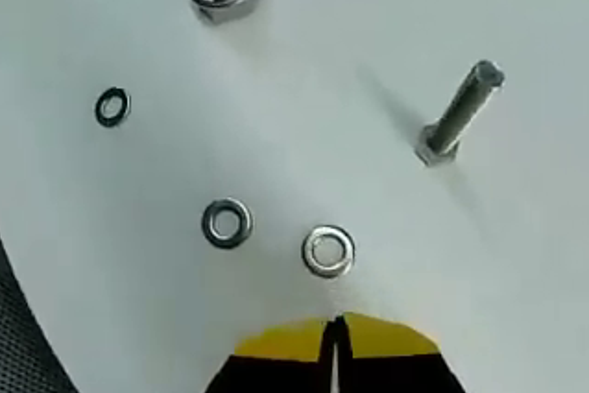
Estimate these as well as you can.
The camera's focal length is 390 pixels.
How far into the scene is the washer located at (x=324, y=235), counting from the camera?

roughly 5.6 in

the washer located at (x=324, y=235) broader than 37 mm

no

